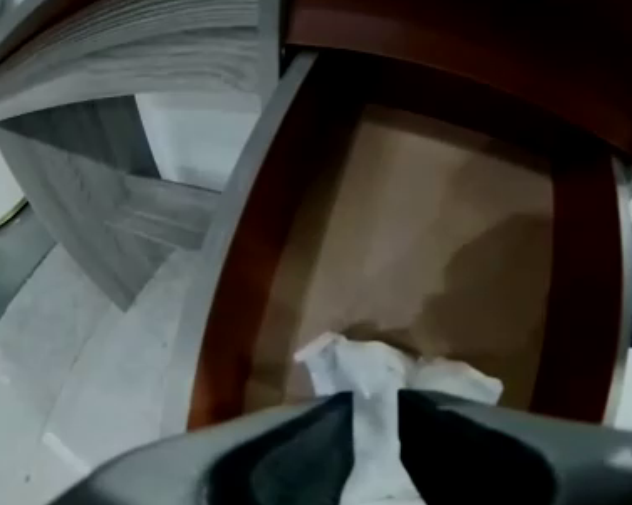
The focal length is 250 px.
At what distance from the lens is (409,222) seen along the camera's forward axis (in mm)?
141

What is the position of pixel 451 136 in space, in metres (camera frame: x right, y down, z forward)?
(0.089, -0.081, 0.148)

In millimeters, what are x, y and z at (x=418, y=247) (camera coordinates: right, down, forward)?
(59, -3, 137)

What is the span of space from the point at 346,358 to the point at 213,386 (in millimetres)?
60

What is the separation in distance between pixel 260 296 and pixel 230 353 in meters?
0.033

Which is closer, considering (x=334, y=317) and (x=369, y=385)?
(x=369, y=385)

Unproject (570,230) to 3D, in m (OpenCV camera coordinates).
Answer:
(0.164, -0.017, 0.115)

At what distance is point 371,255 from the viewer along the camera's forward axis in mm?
140

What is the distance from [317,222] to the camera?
0.149 metres

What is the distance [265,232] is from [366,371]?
82mm

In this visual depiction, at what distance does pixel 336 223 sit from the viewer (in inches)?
5.78

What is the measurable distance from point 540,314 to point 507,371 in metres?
0.045

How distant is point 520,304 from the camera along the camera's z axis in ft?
0.406

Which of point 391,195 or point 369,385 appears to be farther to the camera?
point 391,195

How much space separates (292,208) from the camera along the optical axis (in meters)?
0.145

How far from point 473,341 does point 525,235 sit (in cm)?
8.0

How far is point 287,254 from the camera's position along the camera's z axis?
0.483 ft

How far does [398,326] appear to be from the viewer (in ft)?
0.426

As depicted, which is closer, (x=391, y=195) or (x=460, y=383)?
(x=460, y=383)

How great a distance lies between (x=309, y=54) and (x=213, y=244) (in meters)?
0.101

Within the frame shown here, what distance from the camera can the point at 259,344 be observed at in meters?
0.138
